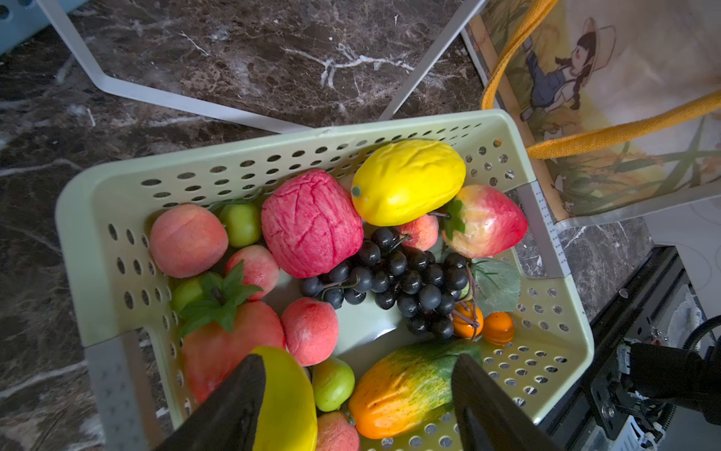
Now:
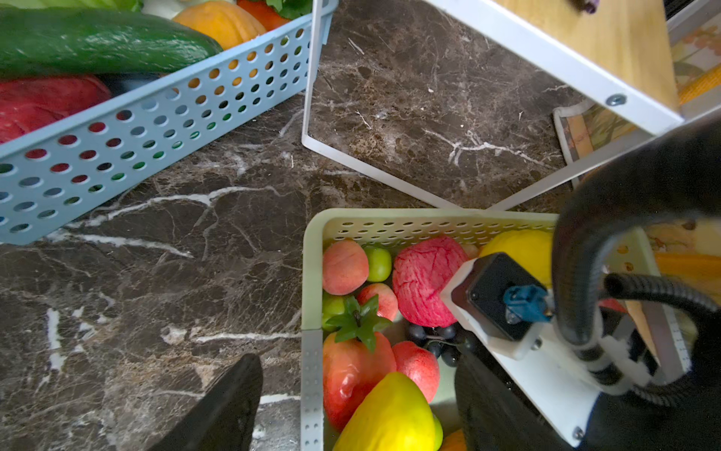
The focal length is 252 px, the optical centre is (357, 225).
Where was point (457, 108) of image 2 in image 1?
[321, 17]
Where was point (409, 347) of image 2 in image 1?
[299, 305]
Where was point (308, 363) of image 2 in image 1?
[105, 387]
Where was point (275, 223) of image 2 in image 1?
hidden
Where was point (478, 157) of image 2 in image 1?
[356, 74]
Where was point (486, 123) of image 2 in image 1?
[358, 32]
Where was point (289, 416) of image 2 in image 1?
hidden
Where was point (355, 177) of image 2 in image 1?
[198, 124]
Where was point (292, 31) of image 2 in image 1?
out of view
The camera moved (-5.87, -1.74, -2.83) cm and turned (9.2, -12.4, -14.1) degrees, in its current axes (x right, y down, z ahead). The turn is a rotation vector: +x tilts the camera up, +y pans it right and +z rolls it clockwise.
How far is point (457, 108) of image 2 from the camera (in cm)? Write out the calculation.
Same point in image 1: (321, 17)
Lens distortion: small, but non-square pixels can throw off triangulation
Depth by eye ≈ 31.9 cm
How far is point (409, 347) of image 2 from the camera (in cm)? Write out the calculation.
Same point in image 1: (299, 305)
Lens distortion: small, but non-square pixels can throw off triangulation
Depth by eye ≈ 20.0 cm
